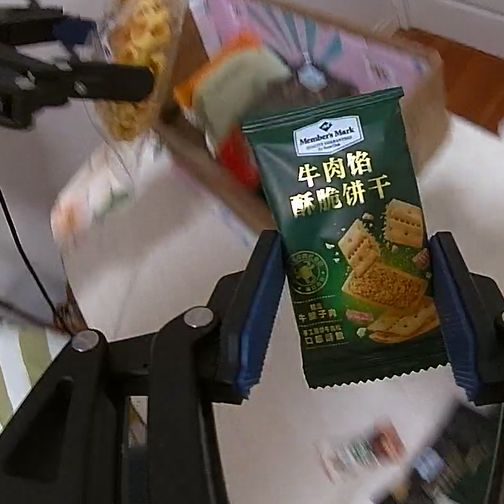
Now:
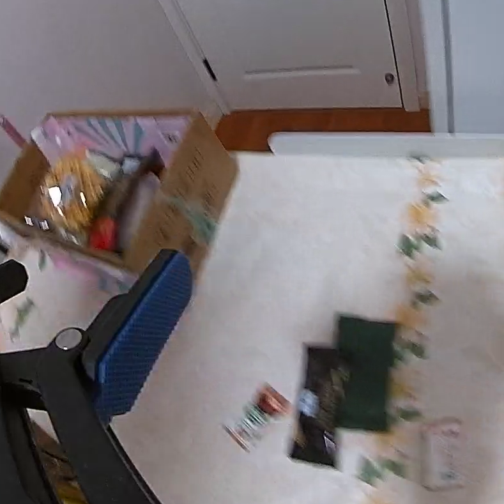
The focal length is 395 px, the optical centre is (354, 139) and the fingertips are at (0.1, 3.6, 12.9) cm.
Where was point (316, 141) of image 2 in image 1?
out of view
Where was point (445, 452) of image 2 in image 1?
out of view
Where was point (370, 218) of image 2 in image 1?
out of view
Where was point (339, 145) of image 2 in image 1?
out of view
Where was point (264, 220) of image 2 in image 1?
[462, 214]
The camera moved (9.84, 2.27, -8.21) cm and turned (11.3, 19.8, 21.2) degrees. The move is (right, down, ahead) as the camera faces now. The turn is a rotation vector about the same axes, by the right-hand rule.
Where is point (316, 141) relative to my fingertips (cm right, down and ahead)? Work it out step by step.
Match in image 1: out of view, so can't triangulate
Estimated depth ≈ 38.4 cm
Right of the camera = (x - centre x) * depth / focal length = (316 - 354) * 38.4 / 395 = -3.7 cm
Down from the camera = (y - centre y) * depth / focal length = (141 - 139) * 38.4 / 395 = 0.2 cm
From the fingertips = (right, down, depth) - fingertips = (-3.7, 0.2, 38.4) - (0.1, 3.6, 12.9) = (-3.8, -3.4, 25.5) cm
If I closed now, would that point be between the fingertips? no
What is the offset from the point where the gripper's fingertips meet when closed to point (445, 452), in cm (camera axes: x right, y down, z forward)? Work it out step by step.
Match in image 1: out of view, so can't triangulate
Estimated depth ≈ 20.3 cm
Right of the camera ≈ 6.3 cm
Down from the camera ≈ 21.6 cm
From the fingertips = (right, down, depth) - fingertips = (6.3, 21.6, 20.3) - (0.1, 3.6, 12.9) = (6.2, 18.0, 7.4) cm
If I closed now, would that point be between the fingertips? no
